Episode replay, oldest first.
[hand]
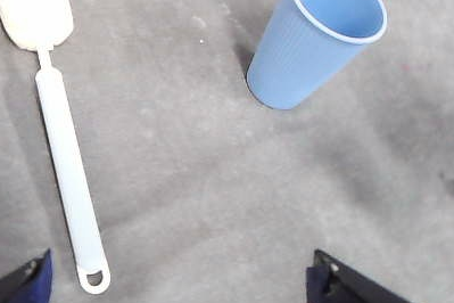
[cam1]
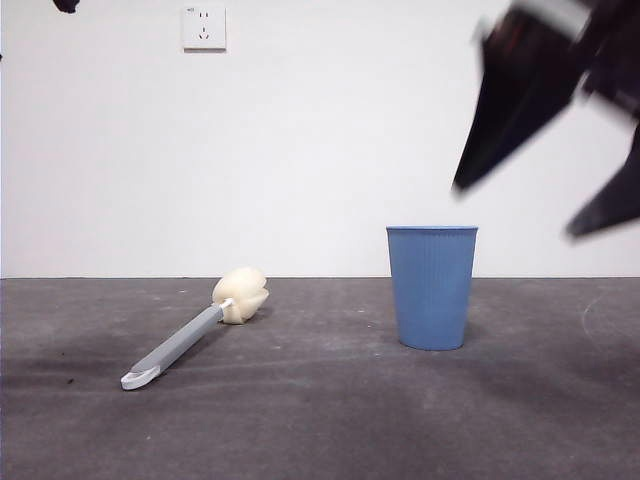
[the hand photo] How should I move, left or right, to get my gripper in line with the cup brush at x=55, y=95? left
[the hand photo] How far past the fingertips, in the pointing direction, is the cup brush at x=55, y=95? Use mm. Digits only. 249
